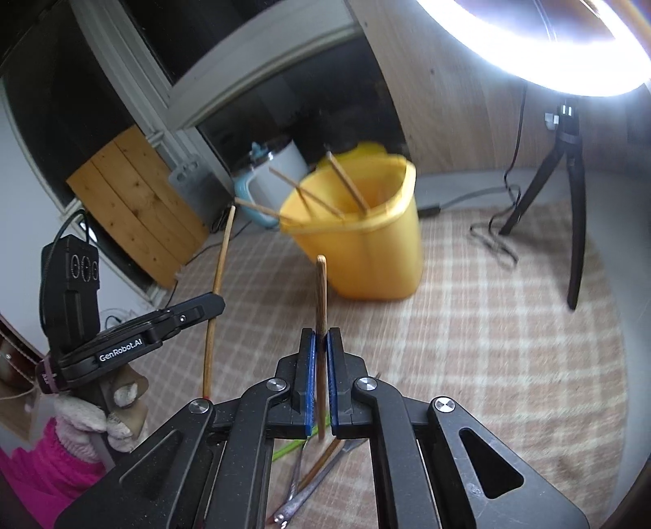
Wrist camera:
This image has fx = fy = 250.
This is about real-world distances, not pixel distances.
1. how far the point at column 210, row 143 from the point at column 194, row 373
0.692 meters.
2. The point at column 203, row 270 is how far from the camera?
0.583 meters.
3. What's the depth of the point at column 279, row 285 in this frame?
0.410 meters.
